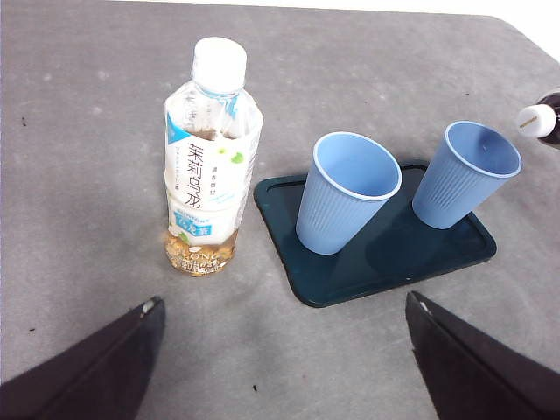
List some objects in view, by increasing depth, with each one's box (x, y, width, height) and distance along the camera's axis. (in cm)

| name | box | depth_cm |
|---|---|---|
| clear plastic tea bottle | [164, 38, 99, 238] | 24.1 |
| blue plastic cup | [296, 132, 106, 123] | 40.1 |
| black tray | [254, 162, 242, 145] | 44.0 |
| blue plastic cup | [412, 121, 110, 108] | 45.4 |

